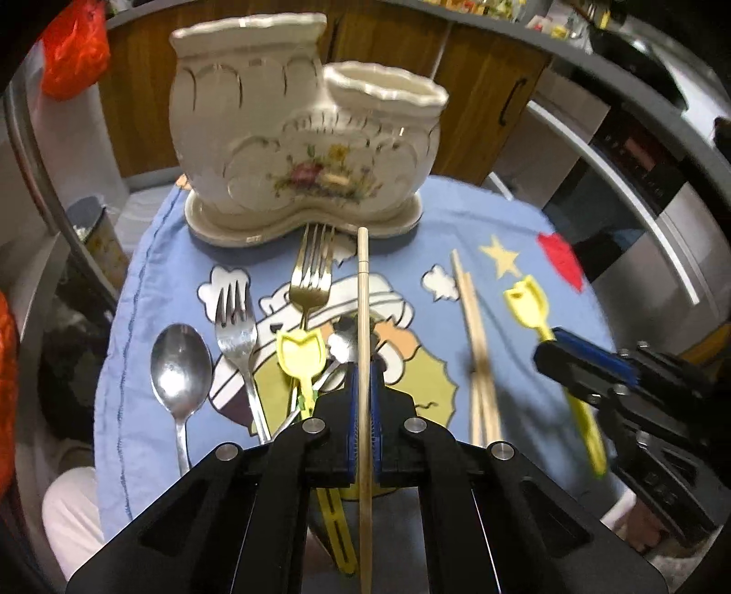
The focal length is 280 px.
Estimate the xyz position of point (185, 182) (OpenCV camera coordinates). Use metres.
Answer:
(-0.166, -0.110, 0.202)

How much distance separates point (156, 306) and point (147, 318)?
11mm

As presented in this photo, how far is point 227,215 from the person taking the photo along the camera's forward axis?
158 mm

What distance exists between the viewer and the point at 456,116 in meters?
0.704

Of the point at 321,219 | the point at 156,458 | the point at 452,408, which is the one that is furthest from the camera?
the point at 321,219

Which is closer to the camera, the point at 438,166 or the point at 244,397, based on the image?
the point at 244,397

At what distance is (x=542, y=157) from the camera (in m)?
0.456

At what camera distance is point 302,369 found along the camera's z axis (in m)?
0.136

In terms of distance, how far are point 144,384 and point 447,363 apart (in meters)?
0.189

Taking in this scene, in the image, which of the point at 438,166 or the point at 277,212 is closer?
the point at 277,212

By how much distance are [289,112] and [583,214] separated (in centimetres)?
54.1

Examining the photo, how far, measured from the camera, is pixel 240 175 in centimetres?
12.7

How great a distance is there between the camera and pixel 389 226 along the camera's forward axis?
0.198 m

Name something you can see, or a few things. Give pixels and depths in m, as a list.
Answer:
- silver fork (232, 320): 0.153 m
- wooden chopstick (362, 293): 0.127 m
- silver spoon (180, 366): 0.125 m
- gold fork (313, 274): 0.186 m
- cream ceramic two-cup holder (302, 150): 0.132 m

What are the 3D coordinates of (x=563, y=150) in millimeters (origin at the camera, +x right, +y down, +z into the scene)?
(393, -302, 397)

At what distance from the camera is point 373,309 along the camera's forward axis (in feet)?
0.611

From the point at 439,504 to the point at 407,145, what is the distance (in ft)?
0.527

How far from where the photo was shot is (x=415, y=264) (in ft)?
0.703
